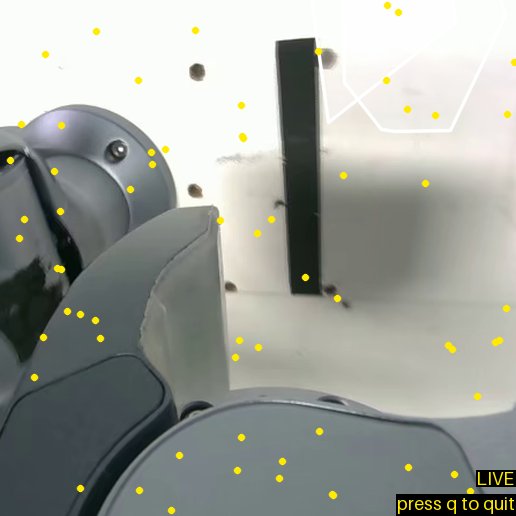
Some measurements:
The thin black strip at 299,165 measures 1.9 centimeters across.
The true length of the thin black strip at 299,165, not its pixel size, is 14.8 centimeters.
